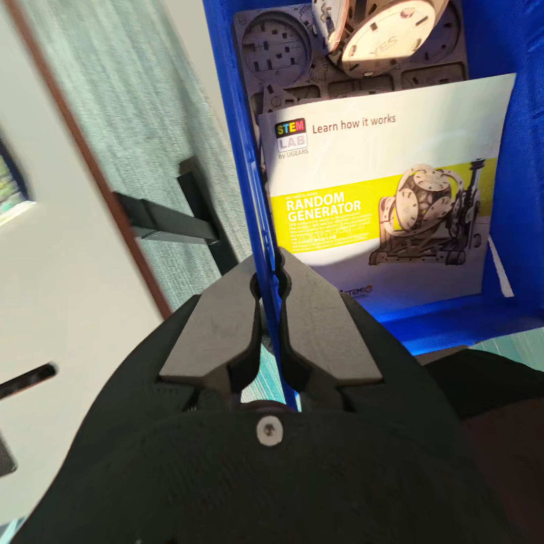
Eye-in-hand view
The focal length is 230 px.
Question: Which has the larger distance to the camera, the spot at <374, 49> or the spot at <228, 120>?
Answer: The spot at <374, 49>

Question: Tell me the distance from the camera to the spot at <278, 38>. (in mm)
Answer: Approx. 164 millimetres

Question: How far does the spot at <356, 238> lie from the point of view of this shot in mm?
Answer: Approx. 180 millimetres

